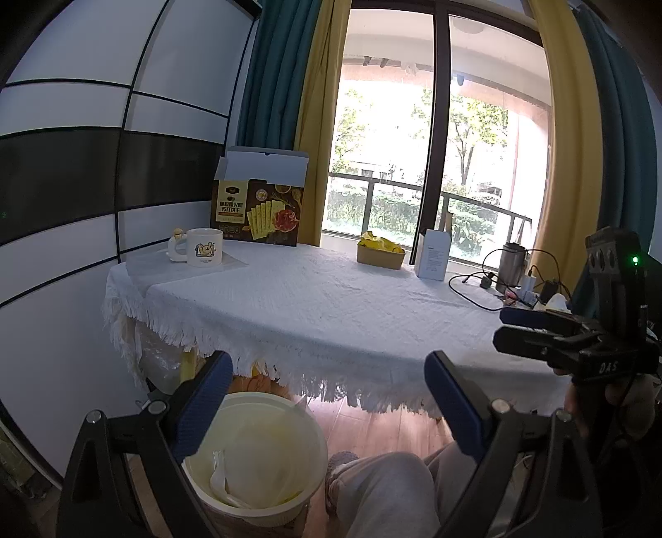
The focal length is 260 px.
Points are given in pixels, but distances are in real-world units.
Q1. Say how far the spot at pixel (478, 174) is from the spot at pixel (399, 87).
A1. ~49.3 inches.

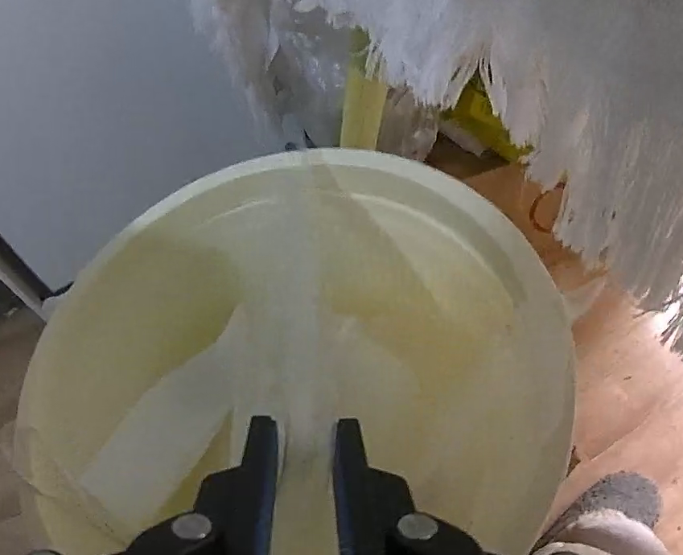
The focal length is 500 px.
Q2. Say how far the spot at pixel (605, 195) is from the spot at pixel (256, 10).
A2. ~21.5 inches.

